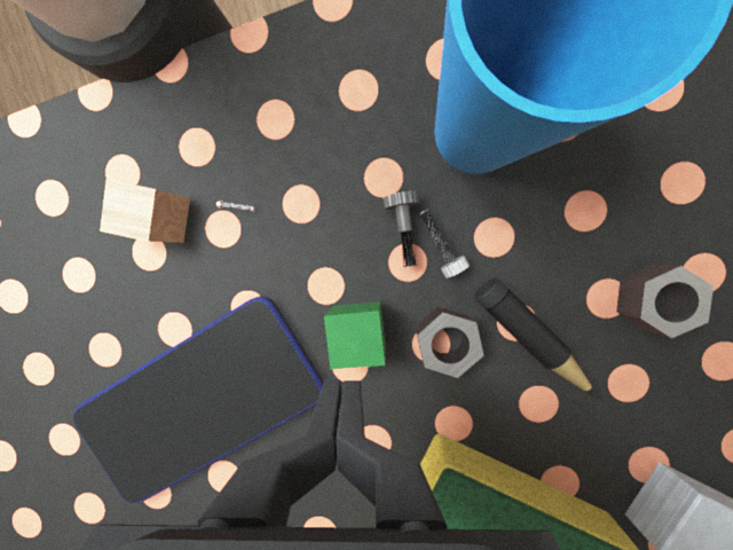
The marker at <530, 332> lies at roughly 15.9 centimeters from the camera.
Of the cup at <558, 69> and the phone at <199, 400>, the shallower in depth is the cup.
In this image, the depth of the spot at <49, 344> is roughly 20.0 centimeters.
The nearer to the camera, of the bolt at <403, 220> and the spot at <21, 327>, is the bolt at <403, 220>.
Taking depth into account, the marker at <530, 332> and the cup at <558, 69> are 12.2 centimeters apart.
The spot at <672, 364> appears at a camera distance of 17.1 centimeters.
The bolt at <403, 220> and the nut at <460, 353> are 8.1 centimeters apart.
